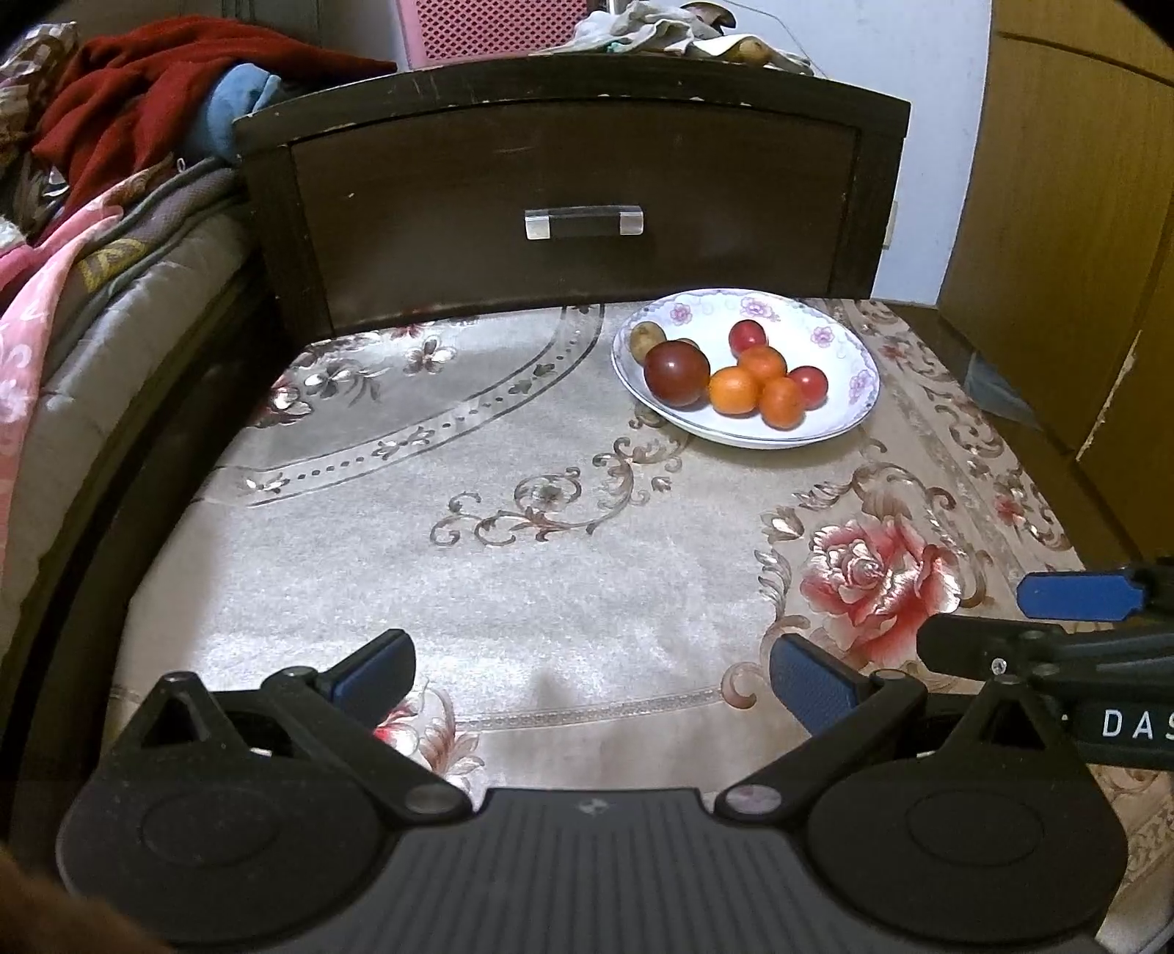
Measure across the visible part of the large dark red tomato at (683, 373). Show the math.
Real size ≈ 4.2 cm
Edge pixels: (644, 378), (710, 371)
Size in the image = √((710 - 644)² + (378 - 371)²) = 66 px
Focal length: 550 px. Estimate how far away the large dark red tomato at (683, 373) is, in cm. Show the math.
Distance from the camera = focal length · real size / size in the image = 550 · 4.2 / 66 = 35.0 cm
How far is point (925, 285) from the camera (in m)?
0.845
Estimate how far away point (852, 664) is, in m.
0.234
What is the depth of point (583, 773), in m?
0.210
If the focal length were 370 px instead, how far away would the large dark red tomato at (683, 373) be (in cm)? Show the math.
Distance from the camera = focal length · real size / size in the image = 370 · 4.2 / 66 = 23.5 cm
